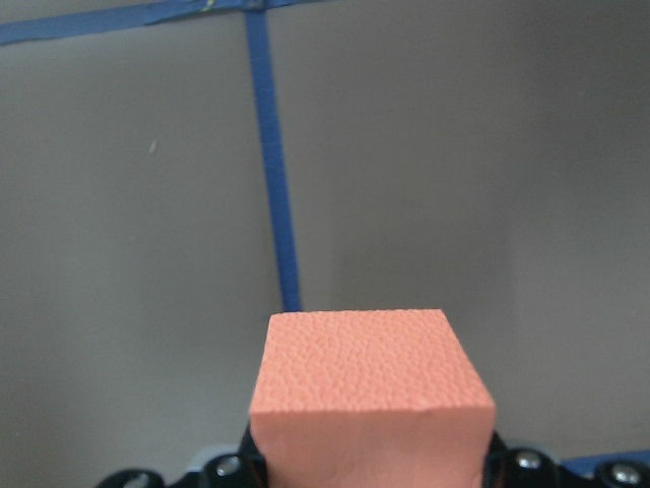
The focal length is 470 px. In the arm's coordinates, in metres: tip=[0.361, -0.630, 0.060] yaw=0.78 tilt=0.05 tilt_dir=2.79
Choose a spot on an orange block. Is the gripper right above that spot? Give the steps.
Orange block: at (371, 399)
Going straight down, the gripper lands at: (362, 415)
Offset right in the image ≈ 0.001 m
Offset up in the image ≈ 0.021 m
Image right, in the arm's axes = (cos(yaw), sin(yaw)) = (cos(0.78), sin(0.78)) = (0.711, 0.703)
Image up, in the arm's axes = (-sin(yaw), cos(yaw)) = (-0.703, 0.711)
Move = offset right · image right + offset up · image up = 0.001 · (0.711, 0.703) + 0.021 · (-0.703, 0.711) = (-0.014, 0.016) m
Target = tip + move = (0.361, -0.630) + (-0.014, 0.016) = (0.347, -0.614) m
Length of the move = √((-0.014)² + 0.016²) = 0.021 m
Lined up (within 0.02 m)? 0.021 ≥ 0.02, so no
